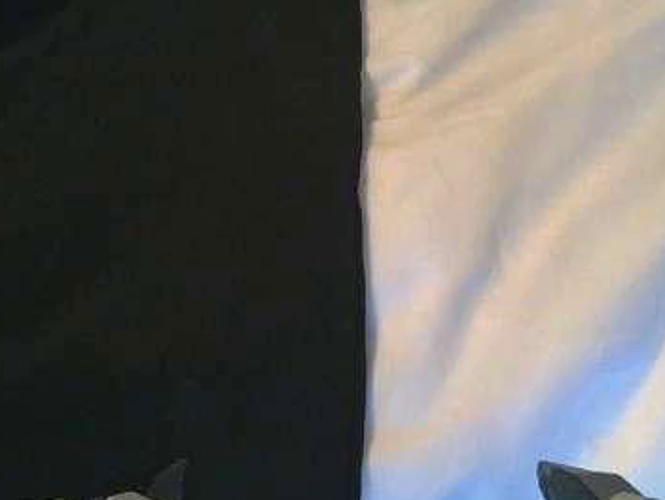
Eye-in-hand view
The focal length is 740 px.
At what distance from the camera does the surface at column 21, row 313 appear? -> 28.6 cm.
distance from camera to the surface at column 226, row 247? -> 30.8 cm.
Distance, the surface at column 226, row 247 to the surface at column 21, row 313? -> 8.4 cm.
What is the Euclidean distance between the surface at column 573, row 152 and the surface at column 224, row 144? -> 16.0 cm.
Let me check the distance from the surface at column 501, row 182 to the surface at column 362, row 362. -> 11.0 cm.
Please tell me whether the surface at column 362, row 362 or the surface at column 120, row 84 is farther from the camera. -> The surface at column 120, row 84.
